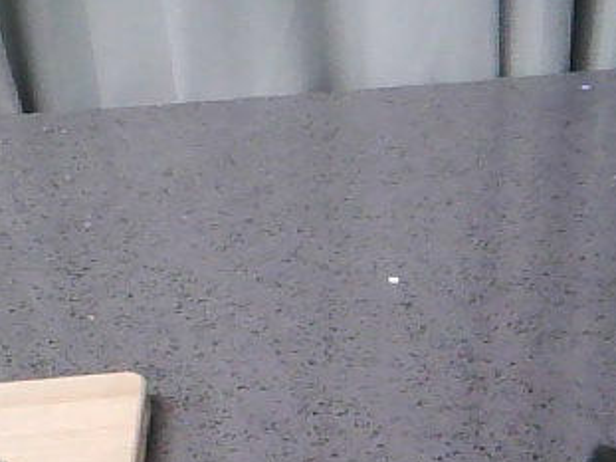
camera-nearest of pixel 401,435 and pixel 337,264 - pixel 401,435
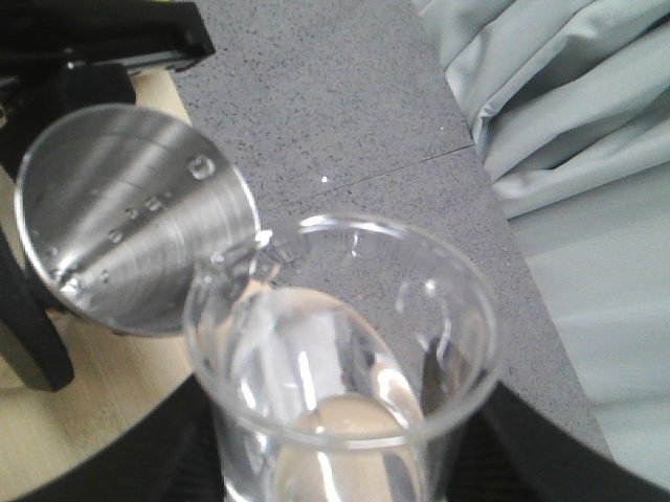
camera-nearest of pixel 217,27 and pixel 192,226 - pixel 192,226
